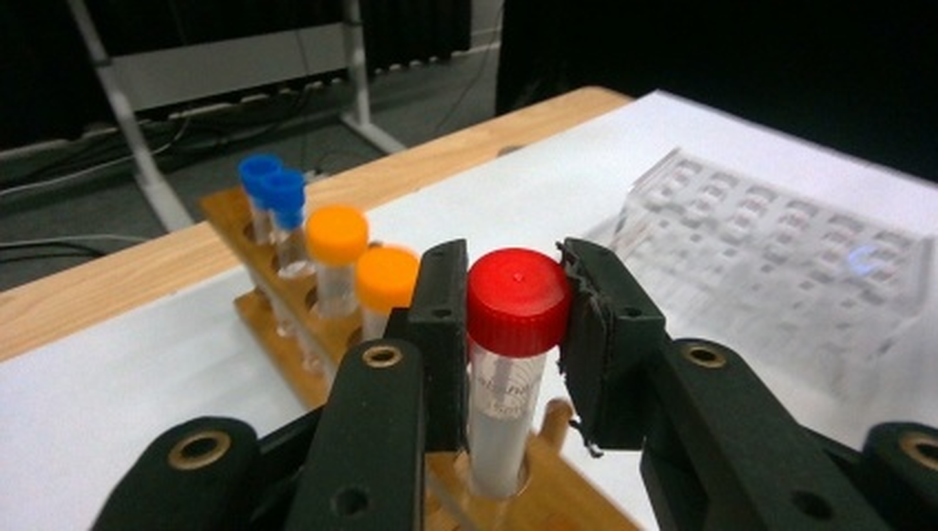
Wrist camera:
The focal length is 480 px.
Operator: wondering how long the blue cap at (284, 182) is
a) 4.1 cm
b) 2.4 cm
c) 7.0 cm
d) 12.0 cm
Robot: b
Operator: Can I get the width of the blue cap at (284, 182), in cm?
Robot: 1.5 cm
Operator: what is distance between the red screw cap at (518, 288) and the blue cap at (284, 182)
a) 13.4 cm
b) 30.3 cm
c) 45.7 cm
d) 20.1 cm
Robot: a
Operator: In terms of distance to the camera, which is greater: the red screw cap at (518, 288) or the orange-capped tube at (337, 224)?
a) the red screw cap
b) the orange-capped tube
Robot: b
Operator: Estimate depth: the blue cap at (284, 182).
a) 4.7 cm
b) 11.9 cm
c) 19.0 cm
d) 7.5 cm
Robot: c
